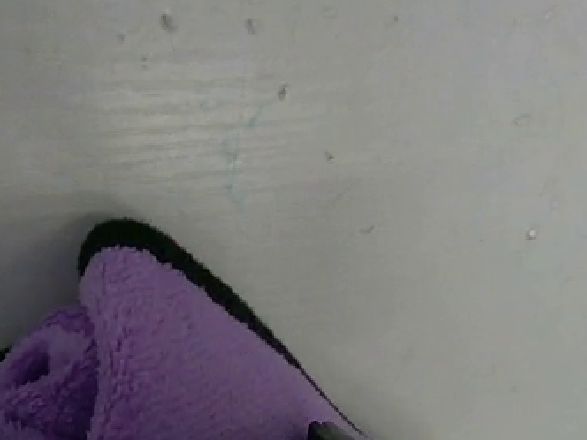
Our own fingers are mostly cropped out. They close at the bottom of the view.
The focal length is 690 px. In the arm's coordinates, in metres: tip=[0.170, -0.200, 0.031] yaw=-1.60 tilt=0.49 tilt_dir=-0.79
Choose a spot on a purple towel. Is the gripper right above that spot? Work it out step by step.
Purple towel: pixel (144, 424)
Going straight down, the gripper lands at: (159, 430)
Error right in the image ≈ -0.010 m
Error up in the image ≈ 0.021 m
Image right, in the arm's axes = (cos(yaw), sin(yaw)) = (cos(-1.60), sin(-1.60)) = (-0.029, -1.000)
Image up, in the arm's axes = (-sin(yaw), cos(yaw)) = (1.000, -0.029)
Move = error right × image right + error up × image up = -0.010 × (-0.029, -1.000) + 0.021 × (1.000, -0.029) = (0.021, 0.009) m
New position = tip + move = (0.170, -0.200) + (0.021, 0.009) = (0.191, -0.191) m
Distance to move = √(0.021² + 0.009²) = 0.023 m
Lined up (within 0.02 m)? 0.023 ≥ 0.02, so no
